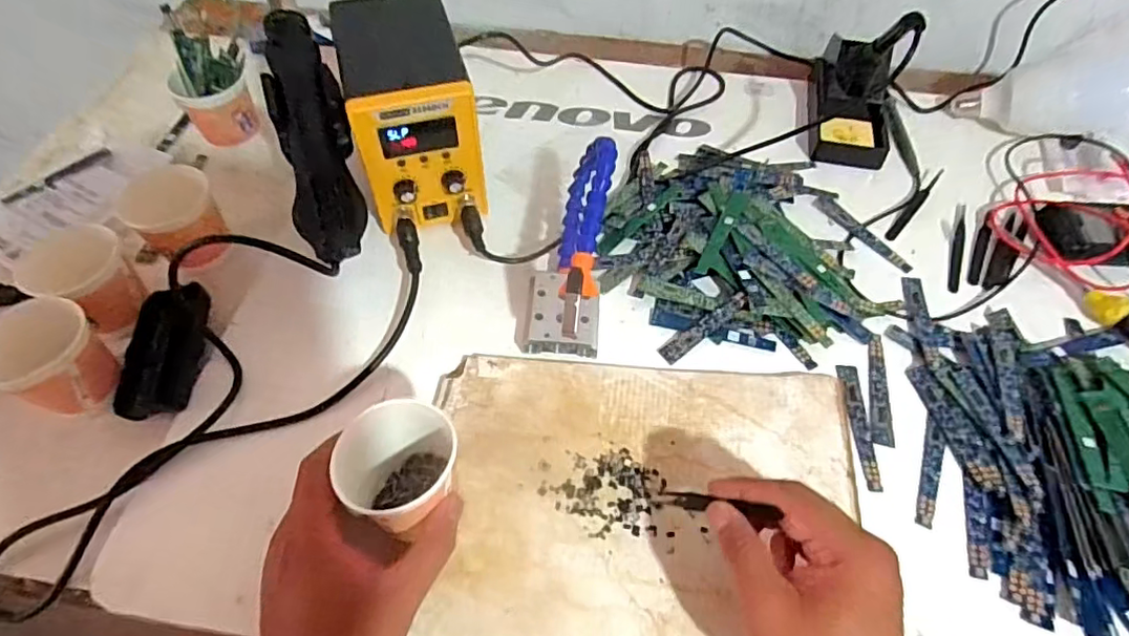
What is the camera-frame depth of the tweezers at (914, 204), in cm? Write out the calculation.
Opposite edges: (941, 168), (886, 239)
Physical size across the line of sight ~ 8.5 cm
Size in the image = sqrt((941 - 886)**2 + (239 - 168)**2) = 90 px
Focal length ~ 620 px
Distance = focal length * physical size / size in the image = 620 * 8.5 / 90 = 58.6 cm
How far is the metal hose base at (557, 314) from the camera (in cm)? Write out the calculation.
Opposite edges: (557, 272), (557, 354)
Physical size across the line of sight ~ 6.6 cm
Size in the image = 354 - 272 = 82 px
Distance = focal length * physical size / size in the image = 620 * 6.6 / 82 = 49.9 cm
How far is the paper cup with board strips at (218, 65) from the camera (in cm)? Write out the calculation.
Opposite edges: (212, 0), (213, 145)
Physical size across the line of sight ~ 14.1 cm
Size in the image = sqrt((213 - 212)**2 + (145 - 0)**2) = 145 px
Distance = focal length * physical size / size in the image = 620 * 14.1 / 145 = 60.3 cm
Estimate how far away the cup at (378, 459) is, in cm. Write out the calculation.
Opposite edges: (393, 399), (393, 534)
Physical size across the line of sight ~ 8.4 cm
Size in the image = 534 - 399 = 135 px
Distance = focal length * physical size / size in the image = 620 * 8.4 / 135 = 38.6 cm
